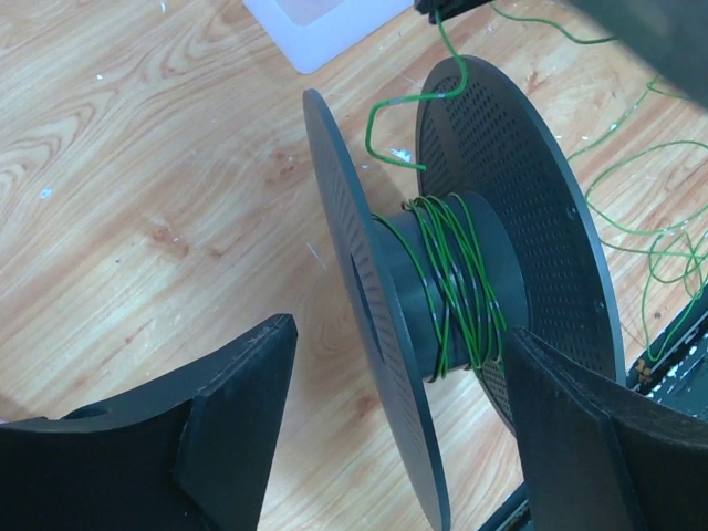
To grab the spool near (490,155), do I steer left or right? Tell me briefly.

Should be right.

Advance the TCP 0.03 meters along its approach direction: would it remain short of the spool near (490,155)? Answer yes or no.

yes

